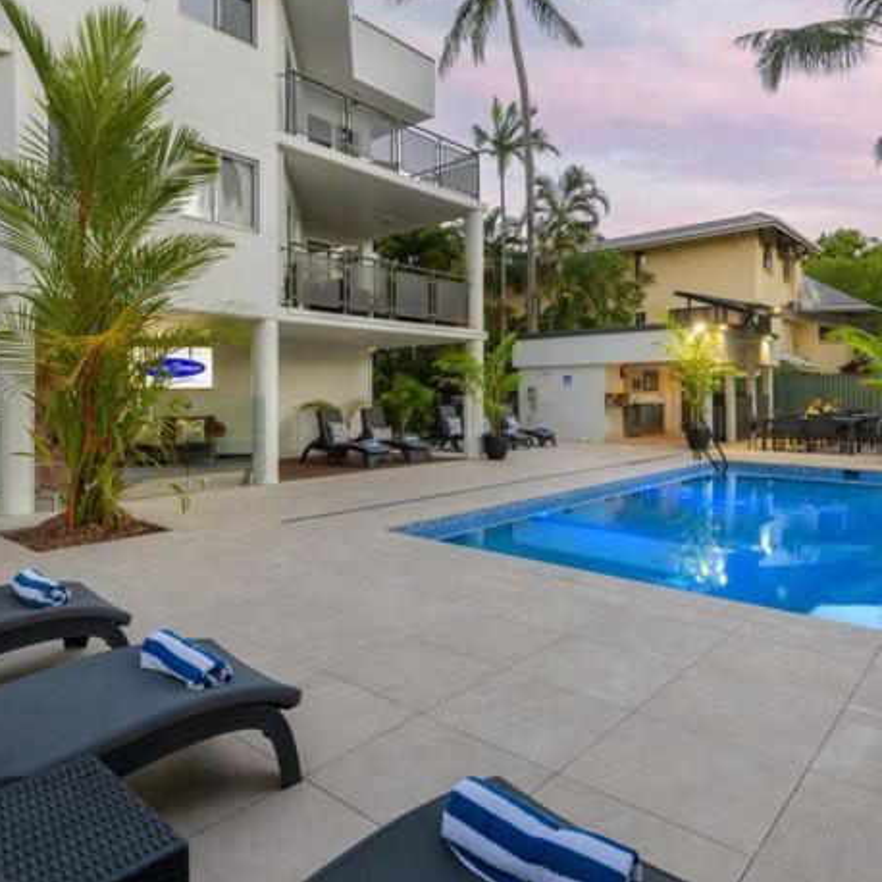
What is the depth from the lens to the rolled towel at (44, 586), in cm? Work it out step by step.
Opposite edges: (11, 577), (67, 603)
Physical size across the view ~ 35.2 cm
Size in the image = sqrt((67 - 11)**2 + (603 - 577)**2) = 62 px
Focal length ~ 680 px
Depth = focal length * physical size / size in the image = 680 * 35.2 / 62 = 386.1 cm
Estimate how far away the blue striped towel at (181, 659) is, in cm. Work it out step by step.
Opposite edges: (142, 641), (230, 682)
Physical size across the view ~ 40.4 cm
Size in the image = sqrt((230 - 142)**2 + (682 - 641)**2) = 97 px
Depth = focal length * physical size / size in the image = 680 * 40.4 / 97 = 283.2 cm
